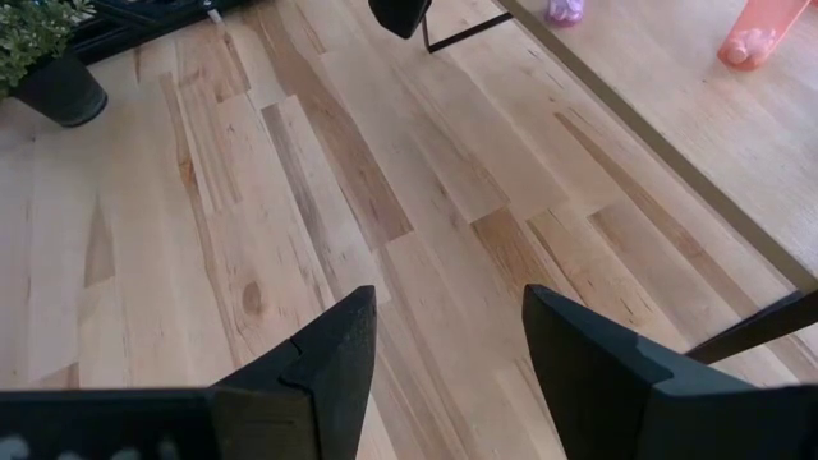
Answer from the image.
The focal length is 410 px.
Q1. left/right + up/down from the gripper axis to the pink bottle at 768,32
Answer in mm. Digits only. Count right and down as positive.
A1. (169, -77)

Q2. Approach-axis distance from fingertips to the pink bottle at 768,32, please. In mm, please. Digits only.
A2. 137

